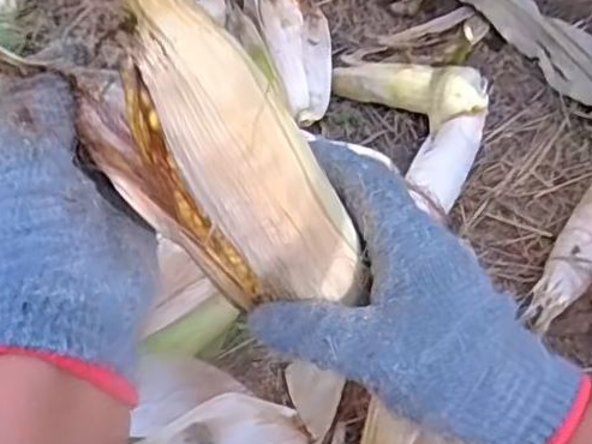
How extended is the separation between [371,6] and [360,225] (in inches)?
33.16

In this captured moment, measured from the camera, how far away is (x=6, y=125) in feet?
0.84

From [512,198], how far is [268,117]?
724 millimetres

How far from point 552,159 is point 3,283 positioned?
854 millimetres

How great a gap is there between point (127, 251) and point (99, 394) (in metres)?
0.06

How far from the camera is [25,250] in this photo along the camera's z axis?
0.24 meters

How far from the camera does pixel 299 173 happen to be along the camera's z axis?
27.2 cm

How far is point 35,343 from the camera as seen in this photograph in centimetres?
22.9

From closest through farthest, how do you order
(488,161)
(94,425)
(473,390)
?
(94,425), (473,390), (488,161)

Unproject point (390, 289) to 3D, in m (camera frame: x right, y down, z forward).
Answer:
(0.042, 0.030, 0.304)

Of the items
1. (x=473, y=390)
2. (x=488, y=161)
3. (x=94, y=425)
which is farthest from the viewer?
(x=488, y=161)

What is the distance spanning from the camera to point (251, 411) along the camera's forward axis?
0.71 m

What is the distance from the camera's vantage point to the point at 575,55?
1022mm

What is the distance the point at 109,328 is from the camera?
252 millimetres

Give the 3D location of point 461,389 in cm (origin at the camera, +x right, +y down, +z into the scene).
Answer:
(6.9, 7.1, 28.8)

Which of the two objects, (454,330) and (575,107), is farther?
(575,107)

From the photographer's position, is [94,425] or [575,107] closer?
[94,425]

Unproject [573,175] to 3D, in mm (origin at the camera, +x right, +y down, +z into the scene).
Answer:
(377, -61, 952)

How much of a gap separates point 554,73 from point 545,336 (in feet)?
1.35

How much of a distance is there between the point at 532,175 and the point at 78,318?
2.644 ft

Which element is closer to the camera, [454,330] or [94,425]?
[94,425]

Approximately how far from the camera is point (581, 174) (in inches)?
37.37

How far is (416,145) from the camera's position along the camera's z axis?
37.21 inches
